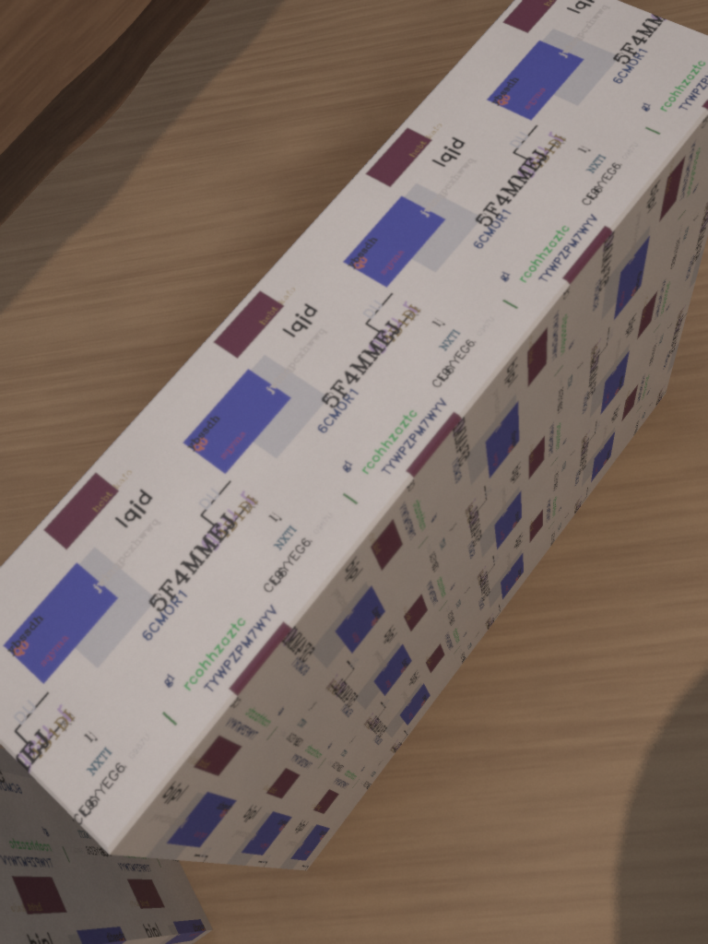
[INFO] viewer distance to pixel (252, 765): 20.4cm
[INFO] sensor-to-pixel (292, 322) distance: 20.4cm
[INFO] measured depth of pixel (533, 563): 33.3cm
[INFO] pixel (610, 379) distance to camera: 27.3cm
[INFO] pixel (252, 765)–pixel (533, 563) distance: 15.8cm
